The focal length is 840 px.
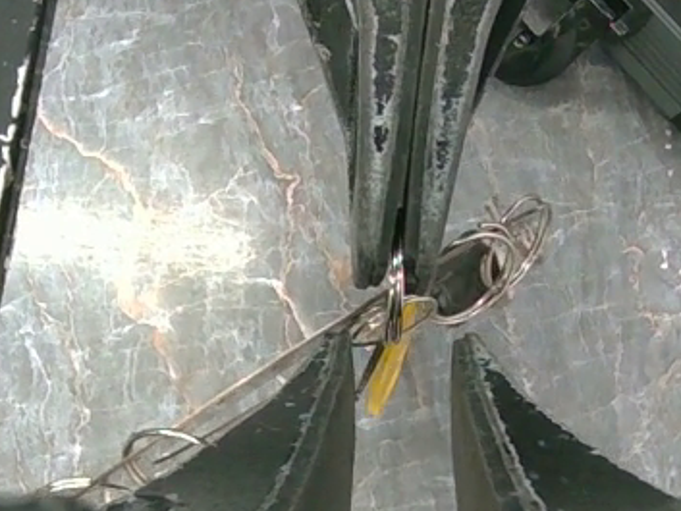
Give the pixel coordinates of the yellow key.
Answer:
(381,378)

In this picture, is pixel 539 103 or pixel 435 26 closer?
pixel 435 26

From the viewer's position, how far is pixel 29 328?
34.3 cm

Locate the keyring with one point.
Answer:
(490, 259)

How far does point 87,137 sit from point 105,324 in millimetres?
81

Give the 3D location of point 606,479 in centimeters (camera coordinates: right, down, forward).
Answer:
(2.7, 2.3, 8.2)

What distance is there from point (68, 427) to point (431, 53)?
0.261 metres

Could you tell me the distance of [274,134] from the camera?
37.4 cm

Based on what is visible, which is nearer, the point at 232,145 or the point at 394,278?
the point at 394,278

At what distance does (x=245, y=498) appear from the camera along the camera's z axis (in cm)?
7.9

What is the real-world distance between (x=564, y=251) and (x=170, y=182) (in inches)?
6.98

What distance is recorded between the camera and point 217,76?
37.8cm

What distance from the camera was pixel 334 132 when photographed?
377mm

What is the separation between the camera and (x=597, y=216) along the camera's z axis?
38.1cm

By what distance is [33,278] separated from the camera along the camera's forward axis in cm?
34.8

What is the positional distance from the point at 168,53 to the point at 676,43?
222mm

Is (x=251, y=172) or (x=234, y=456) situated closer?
(x=234, y=456)

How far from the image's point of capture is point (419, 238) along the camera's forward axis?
131 mm

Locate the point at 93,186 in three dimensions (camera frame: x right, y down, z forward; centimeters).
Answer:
(-10.3, -2.9, 36.0)
